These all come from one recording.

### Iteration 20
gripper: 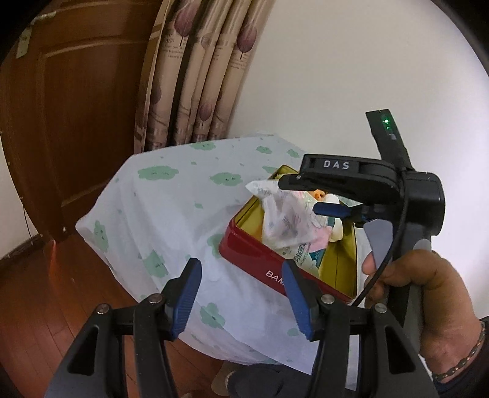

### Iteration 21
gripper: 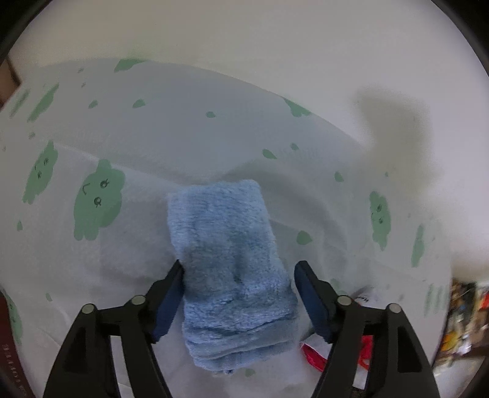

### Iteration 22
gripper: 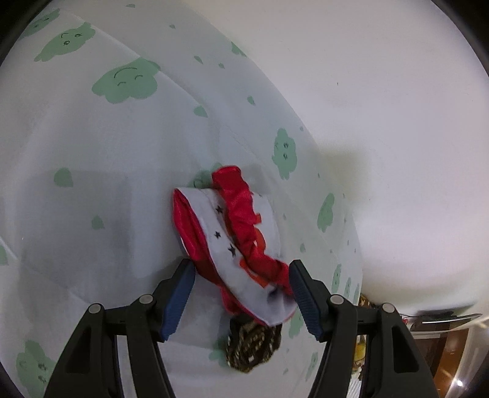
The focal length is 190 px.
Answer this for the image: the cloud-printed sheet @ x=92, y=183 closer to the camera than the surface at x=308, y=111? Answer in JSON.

{"result": true}

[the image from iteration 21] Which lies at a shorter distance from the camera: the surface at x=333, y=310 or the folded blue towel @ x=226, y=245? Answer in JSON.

{"result": "surface at x=333, y=310"}

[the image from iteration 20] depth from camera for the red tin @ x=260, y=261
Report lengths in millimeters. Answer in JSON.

{"result_mm": 196}

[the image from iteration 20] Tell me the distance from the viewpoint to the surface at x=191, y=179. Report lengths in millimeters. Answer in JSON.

{"result_mm": 309}

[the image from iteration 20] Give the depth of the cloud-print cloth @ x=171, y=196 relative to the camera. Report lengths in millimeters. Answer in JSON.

{"result_mm": 266}

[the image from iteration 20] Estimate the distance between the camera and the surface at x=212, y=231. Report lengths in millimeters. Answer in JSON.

{"result_mm": 243}

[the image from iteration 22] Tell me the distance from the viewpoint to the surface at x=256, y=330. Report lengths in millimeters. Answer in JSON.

{"result_mm": 124}

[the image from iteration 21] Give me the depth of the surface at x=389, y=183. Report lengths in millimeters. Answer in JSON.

{"result_mm": 179}

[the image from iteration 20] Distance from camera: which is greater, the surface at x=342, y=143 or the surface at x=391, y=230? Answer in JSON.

{"result": "surface at x=342, y=143"}

